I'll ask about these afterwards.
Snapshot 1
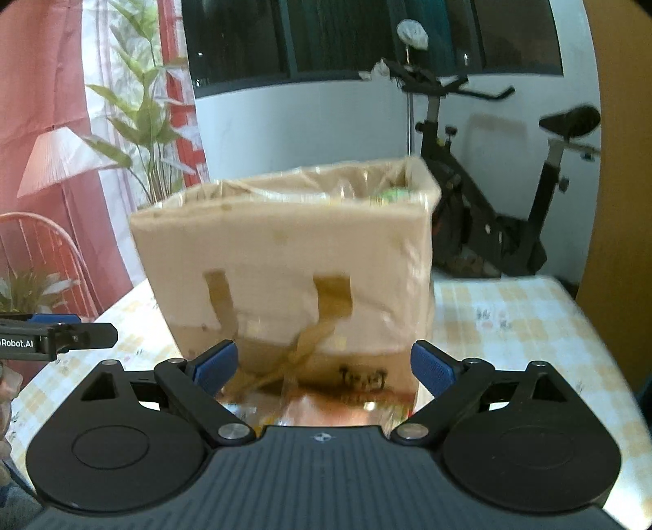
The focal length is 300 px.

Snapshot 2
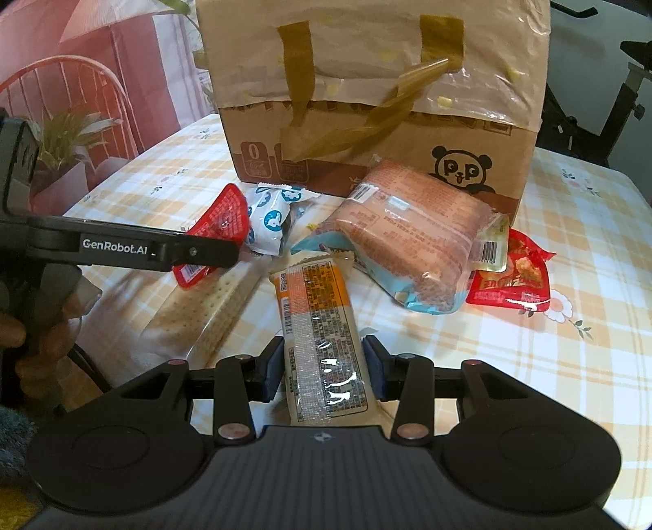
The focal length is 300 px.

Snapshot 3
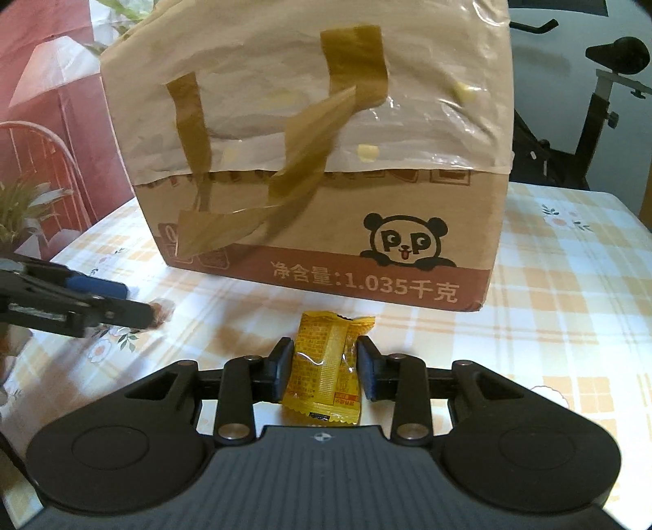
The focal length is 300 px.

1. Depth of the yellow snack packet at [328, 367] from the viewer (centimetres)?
~13.1 cm
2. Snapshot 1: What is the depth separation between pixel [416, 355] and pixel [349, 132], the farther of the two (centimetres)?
~125.9 cm
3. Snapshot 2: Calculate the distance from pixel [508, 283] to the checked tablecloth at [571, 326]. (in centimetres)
~5.7 cm
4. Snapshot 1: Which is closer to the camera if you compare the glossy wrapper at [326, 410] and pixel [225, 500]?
pixel [225, 500]
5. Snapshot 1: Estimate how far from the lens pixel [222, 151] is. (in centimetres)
~110.8 cm
